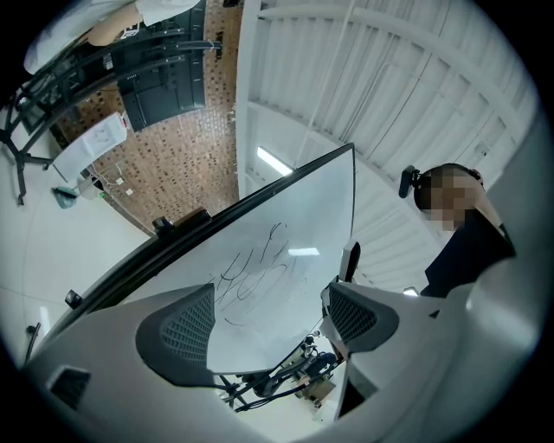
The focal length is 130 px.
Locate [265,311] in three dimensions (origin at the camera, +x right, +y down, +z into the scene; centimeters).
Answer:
(-2.7, 25.5, 31.1)

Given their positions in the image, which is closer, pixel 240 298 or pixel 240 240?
pixel 240 240

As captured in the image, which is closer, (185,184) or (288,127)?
(288,127)

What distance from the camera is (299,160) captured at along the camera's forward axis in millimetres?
1960

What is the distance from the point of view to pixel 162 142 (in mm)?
1341

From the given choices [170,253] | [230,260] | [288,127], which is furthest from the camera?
[288,127]

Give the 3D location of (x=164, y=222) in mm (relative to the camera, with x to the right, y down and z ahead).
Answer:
(-132, 6, 128)

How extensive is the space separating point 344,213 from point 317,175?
30.3 centimetres

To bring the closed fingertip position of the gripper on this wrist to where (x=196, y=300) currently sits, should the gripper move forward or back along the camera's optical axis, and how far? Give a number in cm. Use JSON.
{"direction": "back", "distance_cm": 5.2}

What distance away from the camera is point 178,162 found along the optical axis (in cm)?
177.1

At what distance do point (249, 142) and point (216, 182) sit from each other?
3.827 ft

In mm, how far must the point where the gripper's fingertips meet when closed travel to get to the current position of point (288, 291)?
306

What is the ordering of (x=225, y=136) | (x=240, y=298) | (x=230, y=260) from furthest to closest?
1. (x=225, y=136)
2. (x=240, y=298)
3. (x=230, y=260)

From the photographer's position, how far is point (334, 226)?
46.8 centimetres

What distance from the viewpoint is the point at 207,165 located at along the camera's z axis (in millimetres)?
2275

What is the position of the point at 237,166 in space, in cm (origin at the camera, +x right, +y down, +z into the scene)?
(-88.1, -120.7, 288.7)

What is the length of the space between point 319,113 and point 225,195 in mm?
2816

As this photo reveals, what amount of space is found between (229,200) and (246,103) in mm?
2460

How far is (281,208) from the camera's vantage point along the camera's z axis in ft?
0.831

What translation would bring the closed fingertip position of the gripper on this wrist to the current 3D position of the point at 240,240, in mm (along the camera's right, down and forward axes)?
(-65, -17, 99)

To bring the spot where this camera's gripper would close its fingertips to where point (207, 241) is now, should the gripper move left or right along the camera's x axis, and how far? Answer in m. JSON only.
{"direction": "left", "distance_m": 0.104}

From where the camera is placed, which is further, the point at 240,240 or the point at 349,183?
the point at 349,183

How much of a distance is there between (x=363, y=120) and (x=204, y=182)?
2880mm

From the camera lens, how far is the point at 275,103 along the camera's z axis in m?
1.719

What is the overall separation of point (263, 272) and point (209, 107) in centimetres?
235.5

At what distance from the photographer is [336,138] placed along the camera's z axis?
1446mm

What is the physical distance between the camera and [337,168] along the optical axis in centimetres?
37.7
